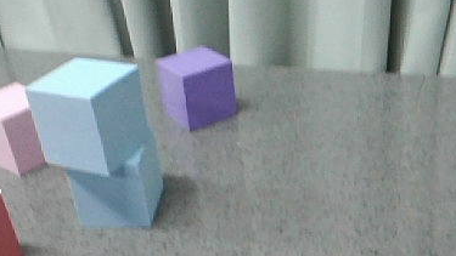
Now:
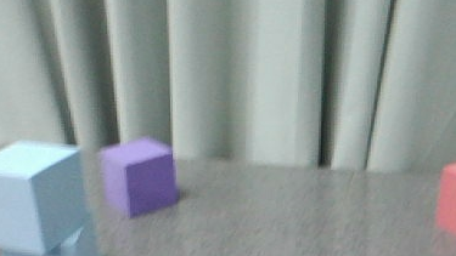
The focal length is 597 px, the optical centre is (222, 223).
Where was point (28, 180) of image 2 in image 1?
[88, 101]
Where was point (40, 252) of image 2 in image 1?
[105, 173]
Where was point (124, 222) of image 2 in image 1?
[184, 136]
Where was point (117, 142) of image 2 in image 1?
[173, 51]
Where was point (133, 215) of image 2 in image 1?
[192, 128]
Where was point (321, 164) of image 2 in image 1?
[389, 69]
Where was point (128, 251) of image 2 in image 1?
[189, 167]
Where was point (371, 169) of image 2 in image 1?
[444, 74]
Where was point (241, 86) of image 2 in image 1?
out of view
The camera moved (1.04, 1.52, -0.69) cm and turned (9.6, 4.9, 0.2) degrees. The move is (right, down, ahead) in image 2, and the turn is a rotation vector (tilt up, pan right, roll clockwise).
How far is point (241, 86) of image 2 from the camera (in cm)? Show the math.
Same point in image 1: out of view, so can't triangulate
Estimated depth ≈ 76.9 cm
